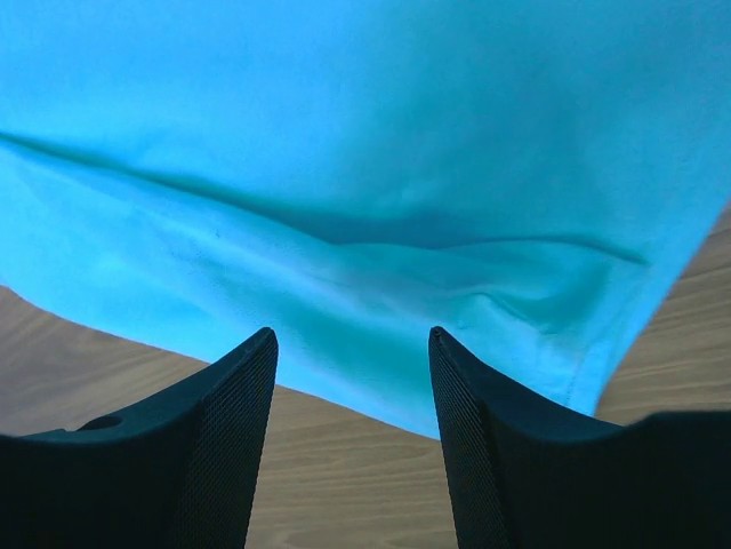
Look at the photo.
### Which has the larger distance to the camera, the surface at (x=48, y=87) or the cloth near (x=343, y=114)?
surface at (x=48, y=87)

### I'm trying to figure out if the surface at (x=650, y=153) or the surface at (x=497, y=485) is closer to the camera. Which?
surface at (x=497, y=485)

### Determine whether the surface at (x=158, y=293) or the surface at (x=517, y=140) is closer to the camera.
surface at (x=517, y=140)

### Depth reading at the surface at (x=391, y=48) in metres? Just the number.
0.147

